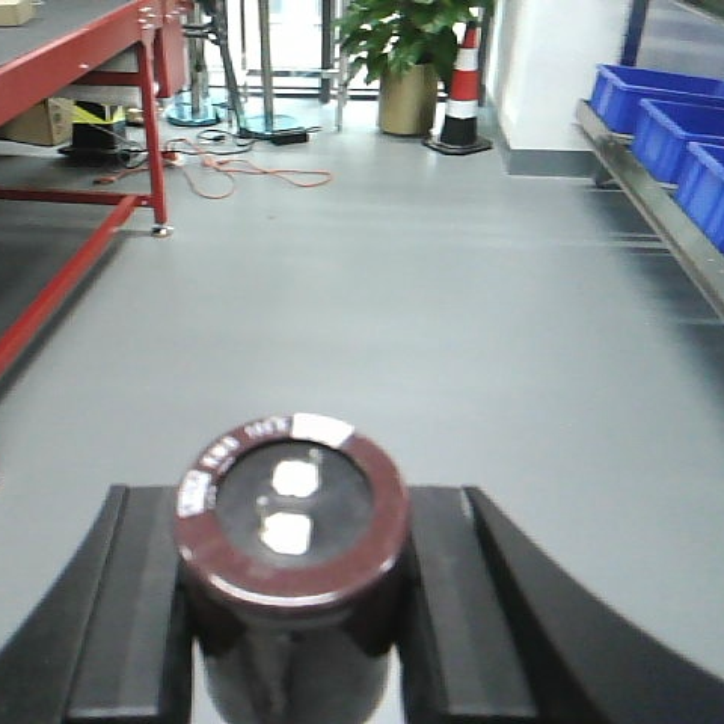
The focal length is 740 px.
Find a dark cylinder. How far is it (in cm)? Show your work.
Pixel: (291, 521)
Edges: (183, 568), (398, 568)
Size in pixels = 398 − 183 = 215 px
Real size ≈ 2.7 cm
Depth = focal length × real size / size in pixels = 740 × 2.7 / 215 = 9.3 cm
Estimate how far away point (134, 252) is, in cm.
262.9
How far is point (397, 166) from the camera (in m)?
3.256
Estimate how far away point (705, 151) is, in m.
1.874
